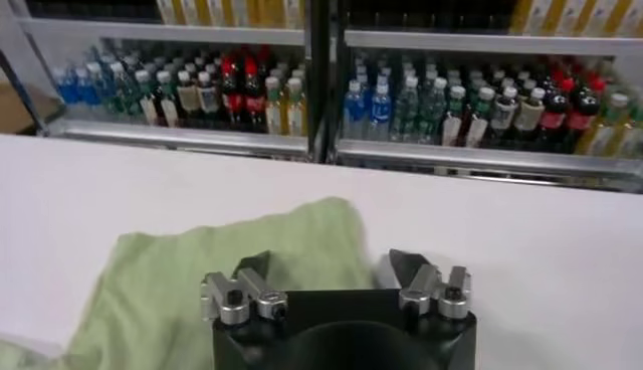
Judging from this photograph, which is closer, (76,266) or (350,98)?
(76,266)

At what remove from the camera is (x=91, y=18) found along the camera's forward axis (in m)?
0.98

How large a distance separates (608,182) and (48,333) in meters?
1.30

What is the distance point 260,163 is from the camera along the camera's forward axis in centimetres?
30.2

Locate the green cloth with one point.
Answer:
[201, 271]

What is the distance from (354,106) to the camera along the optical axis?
1.01 m

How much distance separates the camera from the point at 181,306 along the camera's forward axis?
0.20 meters

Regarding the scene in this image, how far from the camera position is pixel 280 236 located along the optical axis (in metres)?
0.24

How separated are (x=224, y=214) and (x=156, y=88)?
1.04 m

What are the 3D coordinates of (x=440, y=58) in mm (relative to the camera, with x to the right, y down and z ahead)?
(382, -431, 1099)

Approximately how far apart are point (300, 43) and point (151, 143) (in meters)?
0.60

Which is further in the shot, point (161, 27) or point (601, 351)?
point (161, 27)

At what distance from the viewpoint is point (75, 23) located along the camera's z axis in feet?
3.17

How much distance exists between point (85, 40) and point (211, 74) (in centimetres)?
57.5

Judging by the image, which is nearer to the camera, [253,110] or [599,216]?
[599,216]

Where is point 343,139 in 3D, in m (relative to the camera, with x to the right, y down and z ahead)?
(0.057, -0.157, 1.058)

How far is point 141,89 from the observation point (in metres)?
1.09

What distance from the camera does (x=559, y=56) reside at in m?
1.02
